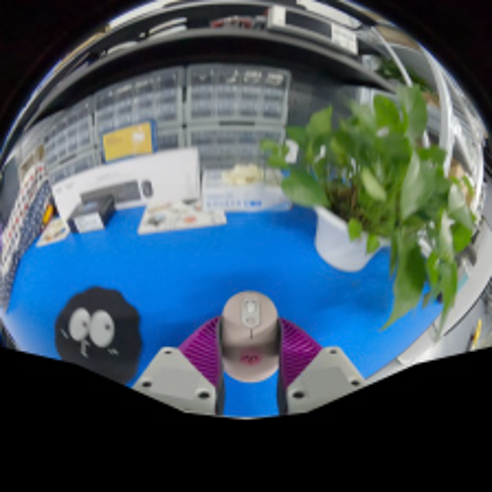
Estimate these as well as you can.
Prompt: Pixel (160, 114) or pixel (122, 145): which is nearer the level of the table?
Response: The one that's lower is pixel (122, 145).

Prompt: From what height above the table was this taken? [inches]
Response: The camera is 10.0 inches above the table.

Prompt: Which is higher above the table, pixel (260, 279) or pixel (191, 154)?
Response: Of pixel (260, 279) and pixel (191, 154), pixel (191, 154) is higher.

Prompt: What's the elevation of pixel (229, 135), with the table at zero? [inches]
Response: Relative to the table, the height of pixel (229, 135) is 6.6 inches.

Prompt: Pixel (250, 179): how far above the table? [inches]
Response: Pixel (250, 179) is 3.0 inches above the table.

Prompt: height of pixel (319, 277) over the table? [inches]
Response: Pixel (319, 277) is 0.0 inches above the table.

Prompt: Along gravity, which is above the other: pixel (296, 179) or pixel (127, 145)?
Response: The one that's higher is pixel (127, 145).

